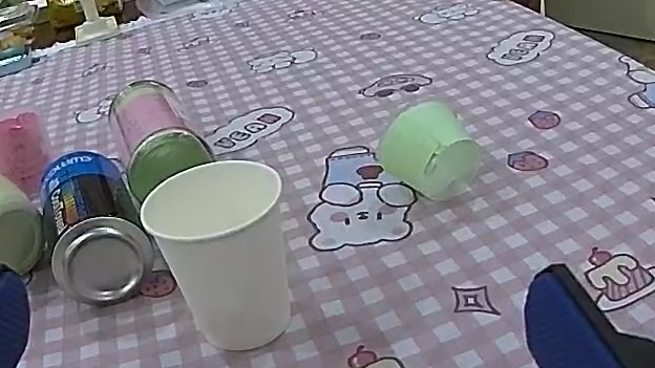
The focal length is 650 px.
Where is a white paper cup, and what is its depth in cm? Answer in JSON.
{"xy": [245, 287], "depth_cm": 31.6}
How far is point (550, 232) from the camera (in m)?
0.372
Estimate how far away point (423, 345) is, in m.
0.314
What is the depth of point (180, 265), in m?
0.311
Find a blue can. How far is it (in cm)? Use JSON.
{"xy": [99, 244], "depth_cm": 37.2}
